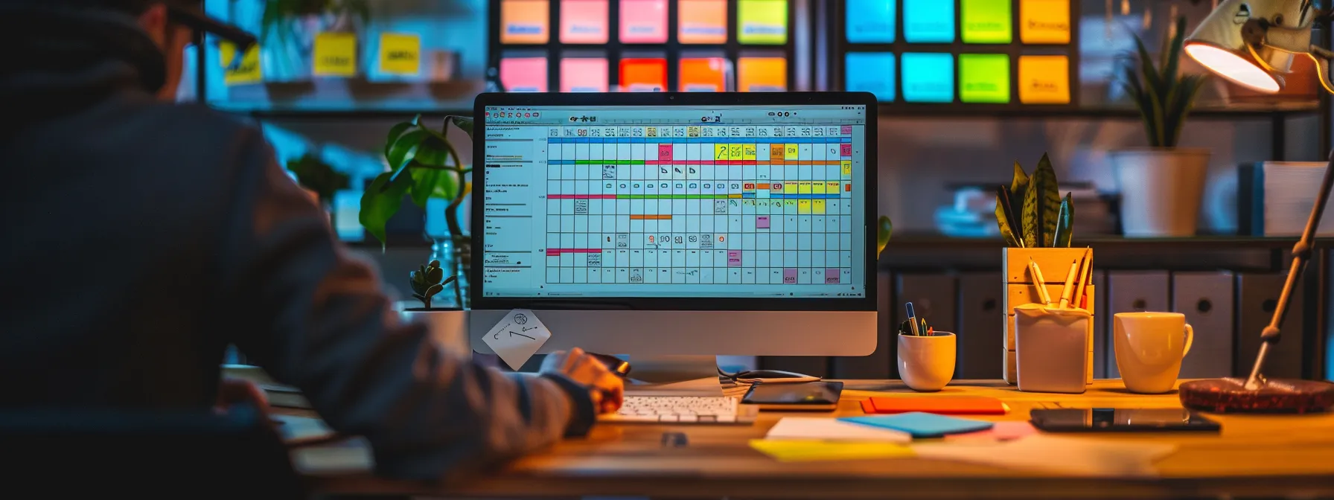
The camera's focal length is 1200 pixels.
How far does the camera sit from the desktop computer monitor?

Maybe 1.71 meters.

Which is closer to where the photo was taken from, the blue sticky note near (922, 424) or the surface at (742, 234)?

The blue sticky note near (922, 424) is nearer.

camera to the smartphone on desk near (1121, 420) distance pls

The depth is 1.43 meters.

between the yellow sticky note near (828, 449) and the surface at (513, 233) which is further from camera

The surface at (513, 233) is deeper.

